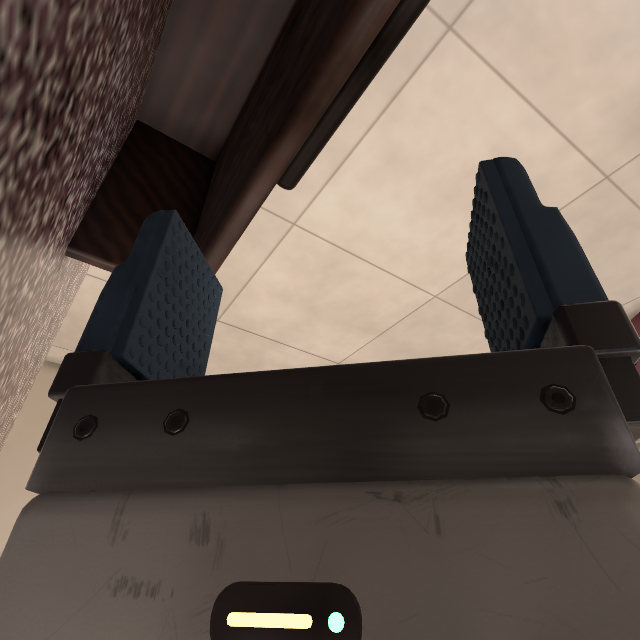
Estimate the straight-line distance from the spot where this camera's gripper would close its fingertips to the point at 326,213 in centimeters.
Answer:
57.1

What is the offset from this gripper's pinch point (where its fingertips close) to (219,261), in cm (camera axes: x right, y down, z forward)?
(-6.6, -1.0, 12.3)

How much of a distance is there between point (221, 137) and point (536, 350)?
36.1 cm

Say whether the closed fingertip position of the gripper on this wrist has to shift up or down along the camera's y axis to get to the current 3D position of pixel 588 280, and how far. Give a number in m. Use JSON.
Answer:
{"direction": "down", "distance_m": 0.020}

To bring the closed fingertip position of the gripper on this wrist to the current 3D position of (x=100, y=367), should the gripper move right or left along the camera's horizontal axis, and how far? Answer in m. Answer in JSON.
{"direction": "left", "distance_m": 0.051}

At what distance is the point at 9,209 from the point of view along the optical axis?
0.411ft

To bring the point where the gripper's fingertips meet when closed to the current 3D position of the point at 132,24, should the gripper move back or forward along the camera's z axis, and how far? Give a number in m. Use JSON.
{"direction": "forward", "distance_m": 0.061}

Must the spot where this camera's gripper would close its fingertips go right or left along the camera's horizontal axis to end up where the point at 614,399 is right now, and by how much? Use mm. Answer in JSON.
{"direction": "right", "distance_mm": 39}

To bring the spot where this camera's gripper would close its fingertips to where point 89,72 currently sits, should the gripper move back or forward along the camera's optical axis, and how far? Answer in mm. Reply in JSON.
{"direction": "forward", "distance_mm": 23}

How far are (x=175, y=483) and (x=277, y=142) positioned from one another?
16.6 centimetres

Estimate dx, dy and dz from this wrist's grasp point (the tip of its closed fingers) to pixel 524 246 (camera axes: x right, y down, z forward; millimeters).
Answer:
(41, 11, -42)

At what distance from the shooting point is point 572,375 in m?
0.061

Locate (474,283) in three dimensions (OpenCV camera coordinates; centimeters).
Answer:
(4.8, -1.1, 12.6)

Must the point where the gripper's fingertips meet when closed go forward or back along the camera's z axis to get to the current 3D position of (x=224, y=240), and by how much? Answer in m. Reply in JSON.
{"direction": "forward", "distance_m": 0.108}

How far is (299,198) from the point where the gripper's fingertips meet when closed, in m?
0.555

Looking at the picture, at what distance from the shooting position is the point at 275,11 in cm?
28.3

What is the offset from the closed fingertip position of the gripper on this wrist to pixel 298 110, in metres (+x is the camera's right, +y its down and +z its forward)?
(-0.012, -0.064, 0.047)

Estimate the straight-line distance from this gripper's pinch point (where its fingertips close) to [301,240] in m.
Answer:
0.613

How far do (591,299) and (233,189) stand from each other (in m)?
0.204

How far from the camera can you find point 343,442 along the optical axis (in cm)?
6.2
